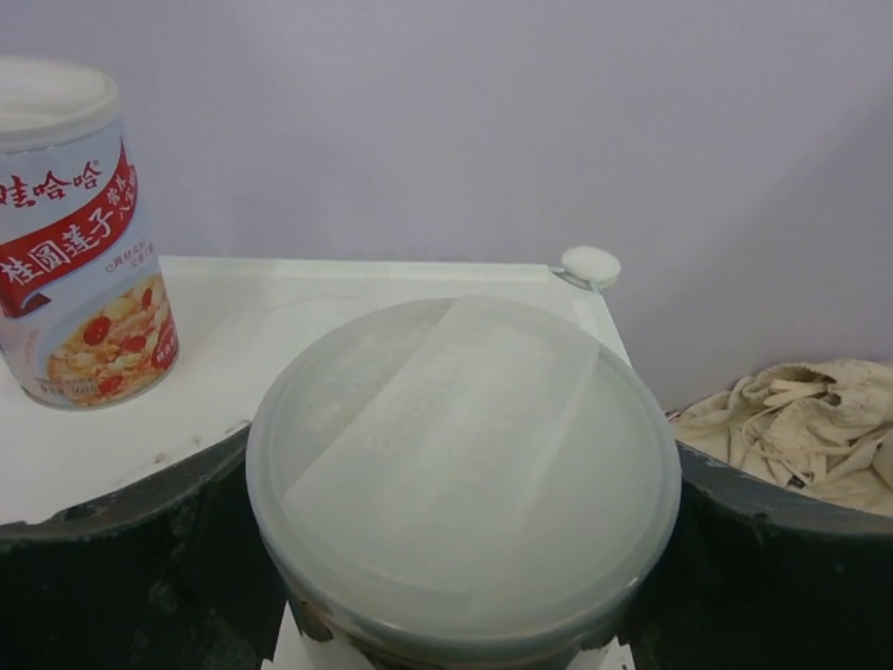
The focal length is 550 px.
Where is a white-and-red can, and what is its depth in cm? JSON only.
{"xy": [88, 334], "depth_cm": 20.6}
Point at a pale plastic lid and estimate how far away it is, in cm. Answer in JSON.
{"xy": [463, 468], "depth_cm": 8.5}
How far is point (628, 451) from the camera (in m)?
0.089
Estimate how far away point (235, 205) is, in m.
0.439
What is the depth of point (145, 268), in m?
0.216
